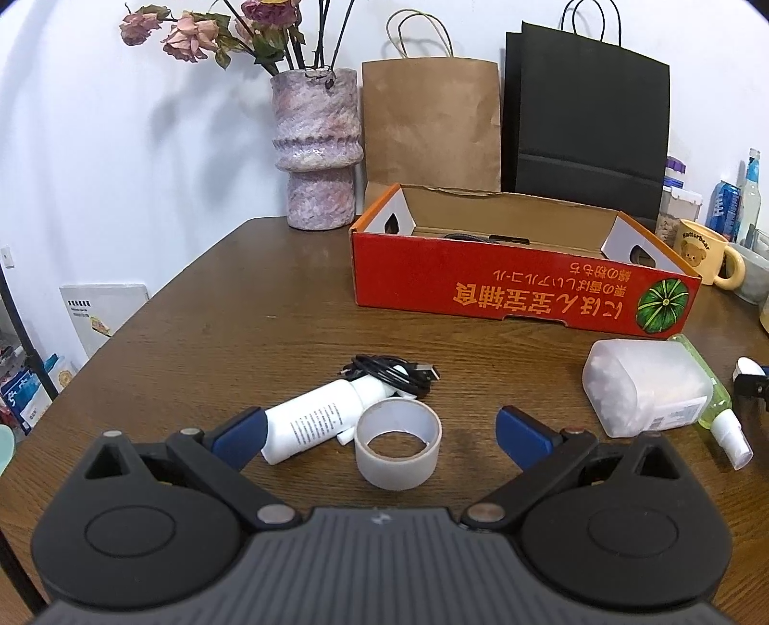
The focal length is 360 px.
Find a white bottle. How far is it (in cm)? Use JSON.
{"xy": [313, 417], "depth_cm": 18.1}
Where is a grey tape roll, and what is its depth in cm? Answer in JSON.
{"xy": [396, 413], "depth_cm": 19.5}
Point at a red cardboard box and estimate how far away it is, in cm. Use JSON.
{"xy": [575, 274], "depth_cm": 26.5}
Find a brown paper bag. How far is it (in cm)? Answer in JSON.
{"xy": [431, 113], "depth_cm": 46.1}
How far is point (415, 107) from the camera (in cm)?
46.2
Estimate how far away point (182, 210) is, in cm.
64.4
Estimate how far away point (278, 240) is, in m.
0.50
